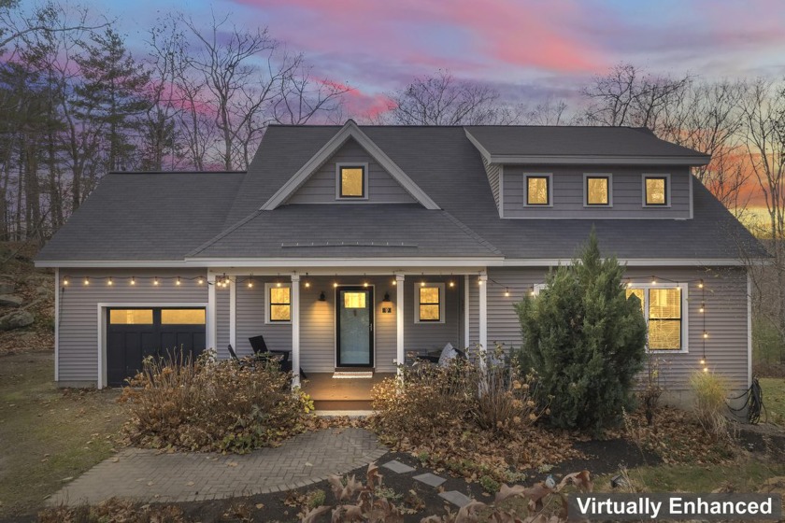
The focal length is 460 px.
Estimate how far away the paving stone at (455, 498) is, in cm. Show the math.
Edge pixels: (442, 491), (467, 504)
Actual span ≈ 34.8 cm
Apparent span = sqrt((467 - 442)^2 + (504 - 491)^2) = 28 px
Depth = focal length * actual span / apparent span = 460 * 34.8 / 28 = 571.7 cm
